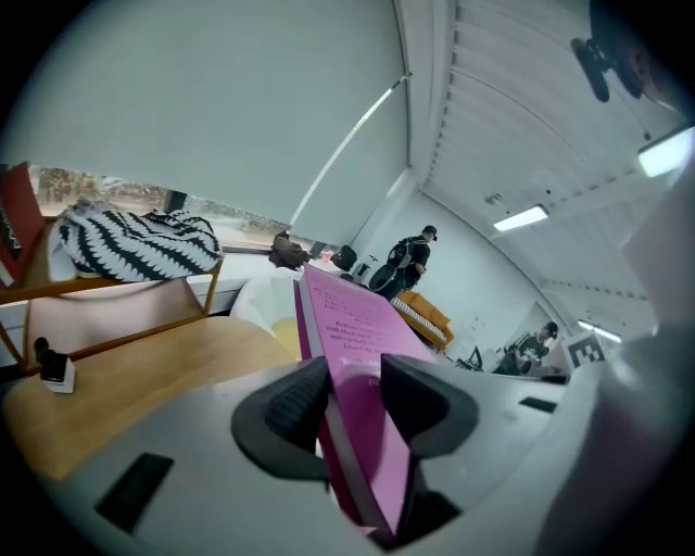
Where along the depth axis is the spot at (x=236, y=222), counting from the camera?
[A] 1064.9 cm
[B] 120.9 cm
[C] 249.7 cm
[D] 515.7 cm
B
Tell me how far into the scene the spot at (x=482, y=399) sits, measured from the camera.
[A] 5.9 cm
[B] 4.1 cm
B
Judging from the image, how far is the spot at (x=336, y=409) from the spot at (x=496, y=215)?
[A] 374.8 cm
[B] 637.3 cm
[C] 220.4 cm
A
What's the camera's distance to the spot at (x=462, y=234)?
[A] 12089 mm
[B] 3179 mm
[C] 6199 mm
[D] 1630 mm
B
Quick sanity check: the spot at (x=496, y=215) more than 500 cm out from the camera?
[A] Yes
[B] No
B
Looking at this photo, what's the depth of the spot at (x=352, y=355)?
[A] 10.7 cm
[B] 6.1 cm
A
